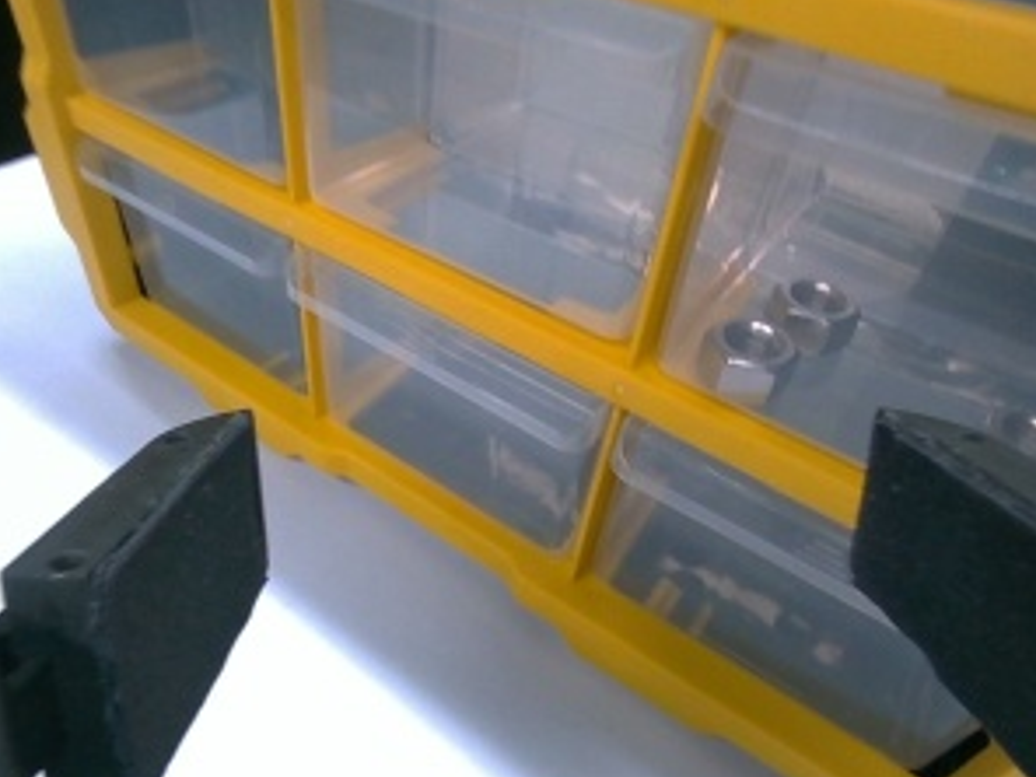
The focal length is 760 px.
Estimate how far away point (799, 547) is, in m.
0.183
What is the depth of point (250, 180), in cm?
25.0
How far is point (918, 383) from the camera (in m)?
0.156
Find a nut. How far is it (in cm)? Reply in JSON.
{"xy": [810, 306], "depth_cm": 16.2}
